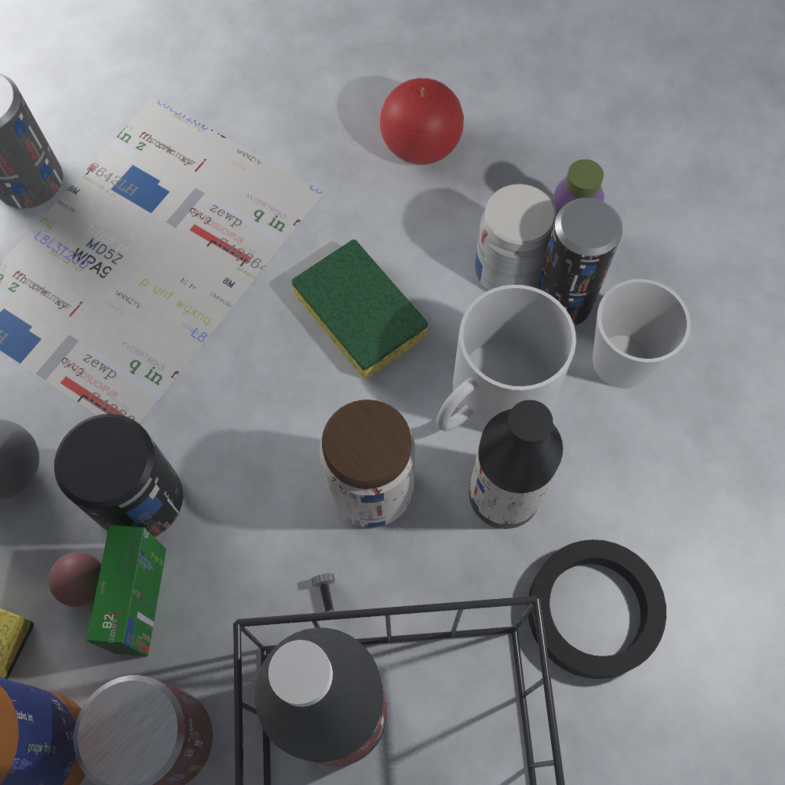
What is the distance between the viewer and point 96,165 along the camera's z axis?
936 mm

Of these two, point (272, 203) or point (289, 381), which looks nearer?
point (289, 381)

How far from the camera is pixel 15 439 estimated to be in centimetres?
77.0

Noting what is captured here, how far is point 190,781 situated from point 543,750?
26.9cm

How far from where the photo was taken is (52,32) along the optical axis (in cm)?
100.0

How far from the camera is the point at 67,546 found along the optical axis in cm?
79.3

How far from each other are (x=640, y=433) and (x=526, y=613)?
0.224 m

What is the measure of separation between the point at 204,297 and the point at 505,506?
0.345 metres

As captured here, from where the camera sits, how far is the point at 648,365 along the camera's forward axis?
0.772 meters

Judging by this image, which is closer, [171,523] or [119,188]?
[171,523]

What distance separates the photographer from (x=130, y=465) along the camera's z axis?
704 mm

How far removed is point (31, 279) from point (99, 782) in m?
0.469

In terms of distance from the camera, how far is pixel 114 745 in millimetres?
631

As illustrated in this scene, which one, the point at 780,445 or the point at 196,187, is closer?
the point at 780,445

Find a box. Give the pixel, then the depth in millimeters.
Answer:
(127, 591), 705 millimeters

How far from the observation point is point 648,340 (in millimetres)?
844

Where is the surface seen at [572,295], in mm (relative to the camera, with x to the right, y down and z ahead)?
(151, -81, 806)

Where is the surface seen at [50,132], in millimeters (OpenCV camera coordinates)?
(-339, -258, 952)
